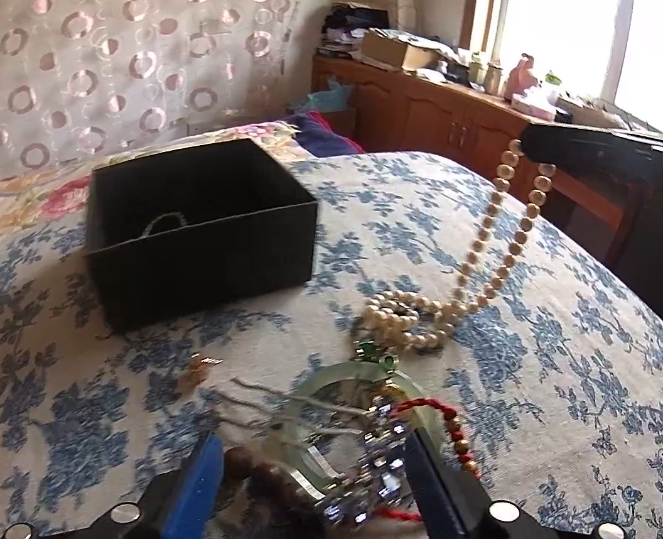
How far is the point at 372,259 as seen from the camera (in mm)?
273

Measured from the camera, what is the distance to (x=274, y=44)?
1.889 m

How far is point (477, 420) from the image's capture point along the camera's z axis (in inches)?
6.79

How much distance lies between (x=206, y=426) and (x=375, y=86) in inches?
74.63

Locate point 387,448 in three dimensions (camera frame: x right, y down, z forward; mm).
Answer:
(22, 67, 134)

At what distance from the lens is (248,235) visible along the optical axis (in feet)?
0.659

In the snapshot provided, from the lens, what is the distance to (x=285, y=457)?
0.477 feet

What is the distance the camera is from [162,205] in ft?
0.930

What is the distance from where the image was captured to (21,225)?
0.831m

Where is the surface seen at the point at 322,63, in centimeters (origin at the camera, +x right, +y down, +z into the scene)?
(-4.0, -121.2, 202.4)

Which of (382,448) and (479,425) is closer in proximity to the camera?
(382,448)

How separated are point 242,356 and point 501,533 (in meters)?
0.156

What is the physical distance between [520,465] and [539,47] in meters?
2.001

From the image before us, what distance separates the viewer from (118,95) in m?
1.616

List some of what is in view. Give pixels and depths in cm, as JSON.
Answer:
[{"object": "black cardboard box", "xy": [196, 245], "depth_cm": 18.8}]

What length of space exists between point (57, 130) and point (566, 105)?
2343mm

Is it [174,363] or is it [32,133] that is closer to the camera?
[174,363]

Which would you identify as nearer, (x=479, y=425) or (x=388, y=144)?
(x=479, y=425)
